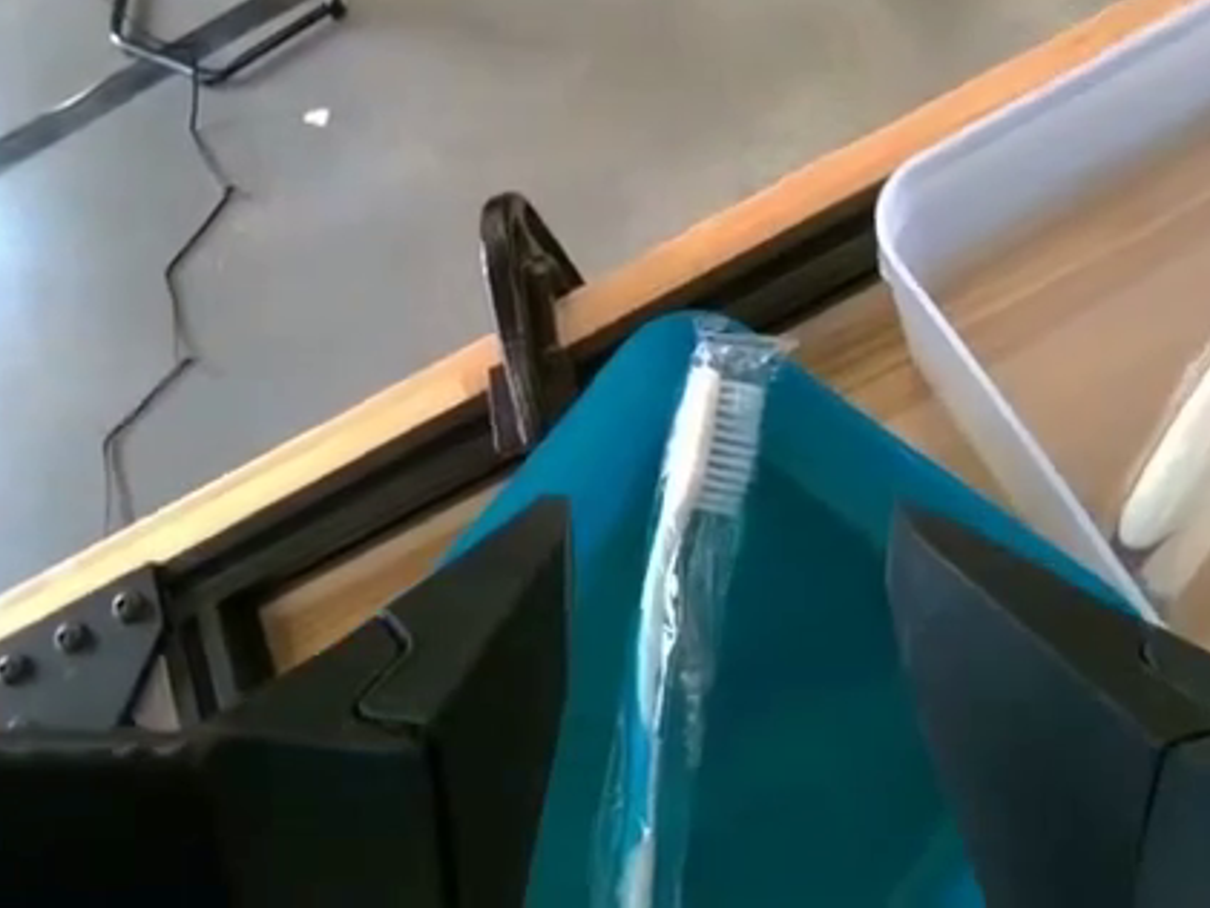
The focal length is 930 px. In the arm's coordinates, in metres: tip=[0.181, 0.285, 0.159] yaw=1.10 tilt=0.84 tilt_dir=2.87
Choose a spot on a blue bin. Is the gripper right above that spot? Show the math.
Blue bin: at (823, 826)
Going straight down, the gripper lands at: (806, 721)
Error right in the image ≈ 0.002 m
Error up in the image ≈ -0.024 m
Image right, in the arm's axes = (cos(yaw), sin(yaw)) = (cos(1.10), sin(1.10)) = (0.454, 0.891)
Image up, in the arm's axes = (-sin(yaw), cos(yaw)) = (-0.891, 0.454)
Move = error right × image right + error up × image up = 0.002 × (0.454, 0.891) + (-0.024) × (-0.891, 0.454) = (0.022, -0.009) m
Goal = tip + move = (0.181, 0.285) + (0.022, -0.009) = (0.203, 0.276) m
Distance to move = √(0.022² + (-0.009)²) = 0.024 m
Lined up (within 0.02 m)? 0.024 ≥ 0.02, so no
